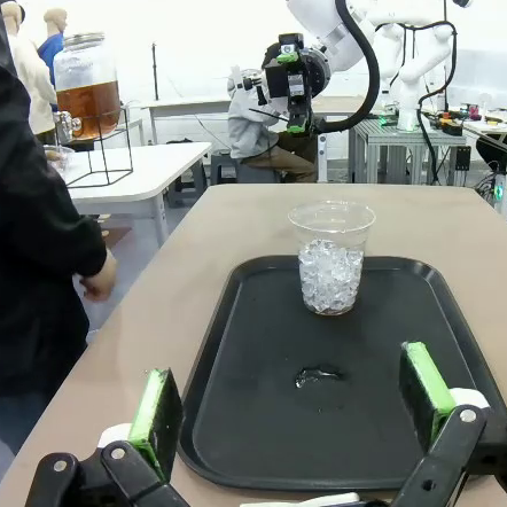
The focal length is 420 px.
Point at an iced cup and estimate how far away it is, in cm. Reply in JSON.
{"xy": [328, 240], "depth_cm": 39.2}
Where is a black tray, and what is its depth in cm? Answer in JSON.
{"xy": [257, 433], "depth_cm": 30.4}
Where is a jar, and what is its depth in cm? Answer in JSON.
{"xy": [86, 82], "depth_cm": 85.5}
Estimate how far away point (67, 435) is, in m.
0.293
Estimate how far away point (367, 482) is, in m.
0.248
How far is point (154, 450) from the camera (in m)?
0.104
